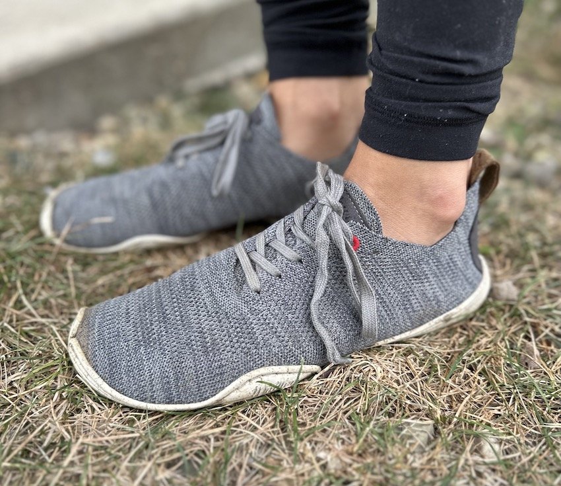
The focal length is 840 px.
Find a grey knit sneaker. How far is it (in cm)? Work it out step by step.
Position in the image: (282, 305)
Edges: (78, 371), (474, 239)
Size in the image = sqrt((474 - 78)^2 + (371 - 239)^2) = 417 px
Physical size: about 25.7 cm
Distance from the camera = focal length * physical size / size in the image = 840 * 25.7 / 417 = 51.8 cm
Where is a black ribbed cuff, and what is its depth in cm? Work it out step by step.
Position in the image: (420, 134)
Edges: (360, 127), (478, 142)
Size in the image = sqrt((478 - 360)^2 + (142 - 127)^2) = 119 px
Physical size: about 7.0 cm
Distance from the camera = focal length * physical size / size in the image = 840 * 7.0 / 119 = 49.4 cm
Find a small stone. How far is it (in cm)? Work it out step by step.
Position in the image: (417, 433)
Edges: (400, 431), (433, 435)
Size in the image = sqrt((433 - 400)^2 + (435 - 431)^2) = 33 px
Physical size: about 2.0 cm
Distance from the camera = focal length * physical size / size in the image = 840 * 2.0 / 33 = 50.9 cm
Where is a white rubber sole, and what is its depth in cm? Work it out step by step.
Position in the image: (263, 374)
Edges: (94, 391), (484, 301)
Size in the image = sqrt((484 - 94)^2 + (391 - 301)^2) = 400 px
Physical size: about 24.4 cm
Distance from the camera = focal length * physical size / size in the image = 840 * 24.4 / 400 = 51.2 cm
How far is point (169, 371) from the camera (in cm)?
50.4
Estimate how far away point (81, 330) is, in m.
0.53
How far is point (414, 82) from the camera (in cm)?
47.2
